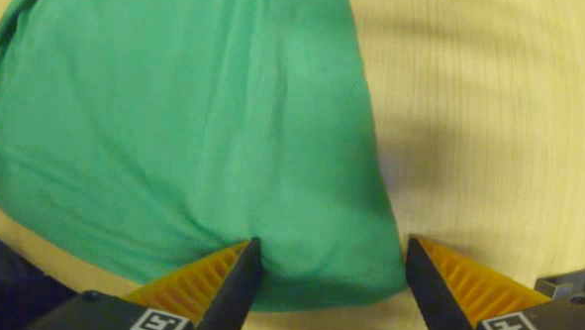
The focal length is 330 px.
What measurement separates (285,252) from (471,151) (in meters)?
0.102

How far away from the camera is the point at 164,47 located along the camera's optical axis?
15.4 cm

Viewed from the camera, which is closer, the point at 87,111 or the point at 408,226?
the point at 408,226

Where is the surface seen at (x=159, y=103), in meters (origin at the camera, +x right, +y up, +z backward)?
(-0.071, 0.033, -0.154)

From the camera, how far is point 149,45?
15.6cm

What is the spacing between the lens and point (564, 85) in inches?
4.82

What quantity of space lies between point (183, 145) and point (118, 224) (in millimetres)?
68

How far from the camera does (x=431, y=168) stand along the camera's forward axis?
13.6 centimetres

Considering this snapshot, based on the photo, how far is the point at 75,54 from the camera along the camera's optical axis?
0.164 metres

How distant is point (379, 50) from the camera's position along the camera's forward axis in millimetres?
141

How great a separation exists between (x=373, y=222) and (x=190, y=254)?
0.303 feet

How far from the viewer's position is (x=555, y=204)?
0.123 metres

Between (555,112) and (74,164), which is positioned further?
(74,164)

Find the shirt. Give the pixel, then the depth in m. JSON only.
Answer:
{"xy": [186, 64], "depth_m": 0.152}

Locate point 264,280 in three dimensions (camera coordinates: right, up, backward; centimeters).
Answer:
(-1.5, -6.6, -14.8)

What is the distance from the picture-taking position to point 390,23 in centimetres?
14.1

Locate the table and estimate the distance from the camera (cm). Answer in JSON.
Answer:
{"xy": [524, 75], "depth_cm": 12.8}

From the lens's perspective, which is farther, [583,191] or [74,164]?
[74,164]

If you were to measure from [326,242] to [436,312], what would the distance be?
0.060 m

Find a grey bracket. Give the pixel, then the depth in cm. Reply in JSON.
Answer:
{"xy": [572, 284], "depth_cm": 10.9}
